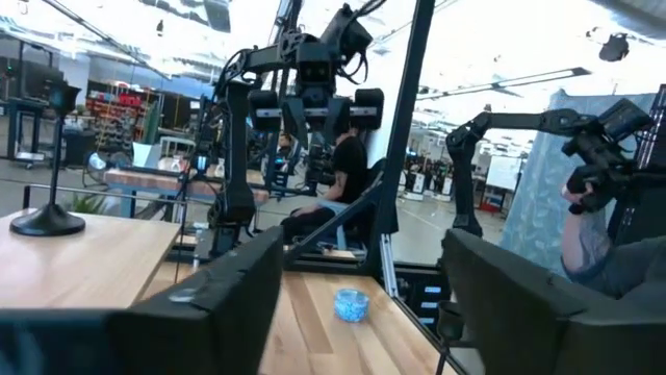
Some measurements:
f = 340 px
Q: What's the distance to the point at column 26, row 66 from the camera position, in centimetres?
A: ~372.3 centimetres.
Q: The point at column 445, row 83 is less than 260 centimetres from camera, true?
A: Nope.
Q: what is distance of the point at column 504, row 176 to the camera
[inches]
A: ~163.2 inches.
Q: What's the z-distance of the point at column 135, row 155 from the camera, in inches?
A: ~71.1 inches.
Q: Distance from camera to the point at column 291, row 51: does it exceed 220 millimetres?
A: Yep.
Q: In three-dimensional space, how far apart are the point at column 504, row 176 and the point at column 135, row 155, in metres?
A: ~3.929 metres.
